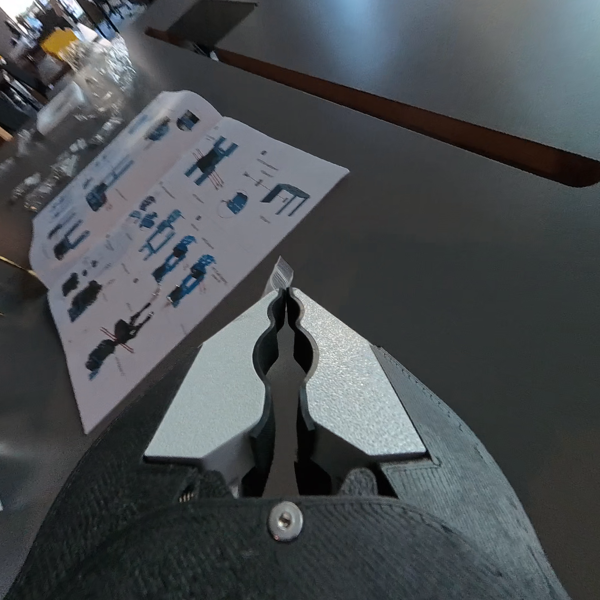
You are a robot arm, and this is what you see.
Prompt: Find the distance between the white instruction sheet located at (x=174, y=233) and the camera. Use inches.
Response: 11.4

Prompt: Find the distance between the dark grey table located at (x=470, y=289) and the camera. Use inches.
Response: 6.3

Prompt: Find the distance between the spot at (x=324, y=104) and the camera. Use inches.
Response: 11.4

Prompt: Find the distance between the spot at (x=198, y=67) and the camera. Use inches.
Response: 18.1

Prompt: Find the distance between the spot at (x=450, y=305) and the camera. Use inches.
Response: 6.3

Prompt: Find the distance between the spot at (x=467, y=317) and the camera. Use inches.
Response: 6.1

